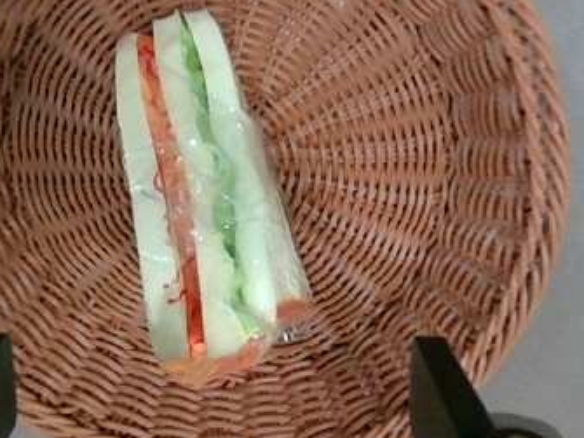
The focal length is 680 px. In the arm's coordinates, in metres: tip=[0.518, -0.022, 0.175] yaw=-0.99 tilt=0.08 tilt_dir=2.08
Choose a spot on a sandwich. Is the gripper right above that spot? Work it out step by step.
Sandwich: at (201, 208)
Where the gripper would land: (247, 251)
Error right in the image ~ -0.018 m
Error up in the image ~ 0.012 m
Image right, in the arm's axes = (cos(yaw), sin(yaw)) = (cos(-0.99), sin(-0.99)) = (0.549, -0.836)
Image up, in the arm's axes = (-sin(yaw), cos(yaw)) = (0.836, 0.549)
Move = error right * image right + error up * image up = -0.018 * (0.549, -0.836) + 0.012 * (0.836, 0.549) = (0.000, 0.022) m
Goal = tip + move = (0.518, -0.022) + (0.000, 0.022) = (0.518, 0.000) m
Distance to move = sqrt(0.000**2 + 0.022**2) = 0.022 m
Lined up (within 0.02 m)? 0.022 >= 0.02, so no
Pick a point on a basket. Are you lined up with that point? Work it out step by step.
Basket: at (403, 51)
Where the gripper would land: (247, 251)
Error right in the image ~ 0.063 m
Error up in the image ~ 0.063 m
Image right, in the arm's axes = (cos(yaw), sin(yaw)) = (cos(-0.99), sin(-0.99)) = (0.549, -0.836)
Image up, in the arm's axes = (-sin(yaw), cos(yaw)) = (0.836, 0.549)
Move = error right * image right + error up * image up = 0.063 * (0.549, -0.836) + 0.063 * (0.836, 0.549) = (0.087, -0.018) m
Goal = tip + move = (0.518, -0.022) + (0.087, -0.018) = (0.605, -0.040) m
Distance to move = sqrt(0.087**2 + (-0.018)**2) = 0.089 m
Lined up (within 0.02 m)? 0.089 >= 0.02, so no
